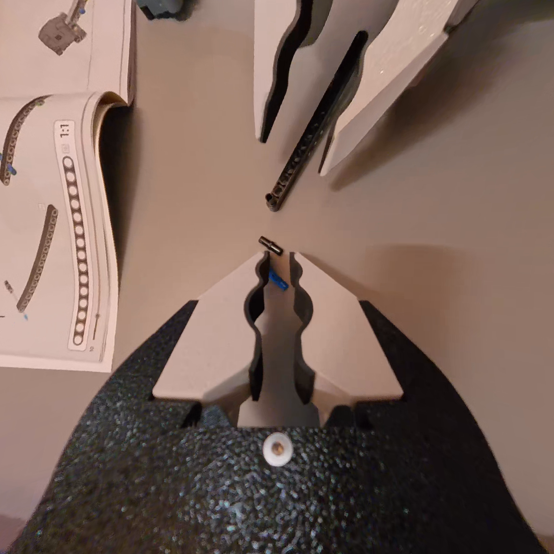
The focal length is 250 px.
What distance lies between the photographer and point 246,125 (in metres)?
0.170

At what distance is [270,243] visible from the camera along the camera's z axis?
0.501ft

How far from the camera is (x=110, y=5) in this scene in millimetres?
193

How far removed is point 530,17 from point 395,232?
0.160 meters

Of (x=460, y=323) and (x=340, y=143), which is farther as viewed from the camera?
(x=460, y=323)

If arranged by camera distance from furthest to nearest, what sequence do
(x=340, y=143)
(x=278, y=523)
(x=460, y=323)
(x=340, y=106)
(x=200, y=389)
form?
(x=340, y=106)
(x=460, y=323)
(x=340, y=143)
(x=200, y=389)
(x=278, y=523)

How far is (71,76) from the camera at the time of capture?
0.619 feet

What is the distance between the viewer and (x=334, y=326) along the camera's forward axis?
3.32 inches

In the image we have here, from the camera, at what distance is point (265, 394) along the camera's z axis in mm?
146

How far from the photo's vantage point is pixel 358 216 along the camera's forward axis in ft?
0.502

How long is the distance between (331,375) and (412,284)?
0.336ft

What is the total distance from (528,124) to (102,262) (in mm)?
279

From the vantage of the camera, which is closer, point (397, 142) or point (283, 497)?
point (283, 497)

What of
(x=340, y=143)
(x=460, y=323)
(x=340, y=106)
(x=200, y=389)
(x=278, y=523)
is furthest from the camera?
(x=340, y=106)

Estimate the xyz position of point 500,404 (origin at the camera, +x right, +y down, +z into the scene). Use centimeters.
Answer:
(12.1, 6.9, 13.1)

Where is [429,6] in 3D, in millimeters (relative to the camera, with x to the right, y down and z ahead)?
(51, -90, 83)

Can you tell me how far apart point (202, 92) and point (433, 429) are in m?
0.223

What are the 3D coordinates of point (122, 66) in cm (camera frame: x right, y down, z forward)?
(-11.1, -15.3, 18.2)

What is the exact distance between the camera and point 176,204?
0.554ft

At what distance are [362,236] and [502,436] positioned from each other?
130 mm

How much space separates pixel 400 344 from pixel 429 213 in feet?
0.349

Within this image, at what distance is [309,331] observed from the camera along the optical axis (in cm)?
8.3

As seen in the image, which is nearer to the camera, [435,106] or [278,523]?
[278,523]
